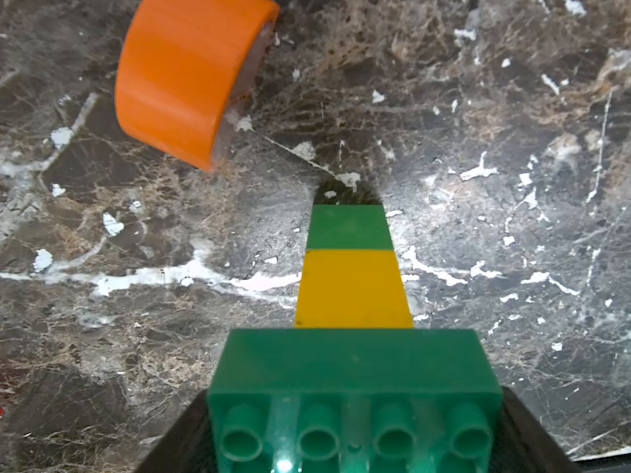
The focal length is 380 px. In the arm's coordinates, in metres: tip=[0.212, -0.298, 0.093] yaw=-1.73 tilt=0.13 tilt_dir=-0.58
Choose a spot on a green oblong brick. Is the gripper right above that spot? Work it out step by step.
Green oblong brick: at (352, 228)
Going straight down, the gripper lands at: (350, 410)
Error right in the image ≈ 0.004 m
Error up in the image ≈ 0.019 m
Image right, in the arm's axes = (cos(yaw), sin(yaw)) = (cos(-1.73), sin(-1.73)) = (-0.159, -0.987)
Image up, in the arm's axes = (-sin(yaw), cos(yaw)) = (0.987, -0.159)
Move = error right × image right + error up × image up = 0.004 × (-0.159, -0.987) + 0.019 × (0.987, -0.159) = (0.018, -0.007) m
Goal = tip + move = (0.212, -0.298) + (0.018, -0.007) = (0.230, -0.305) m
Distance to move = √(0.018² + (-0.007)²) = 0.019 m
Lined up (within 0.02 m)? 0.019 < 0.02, so yes
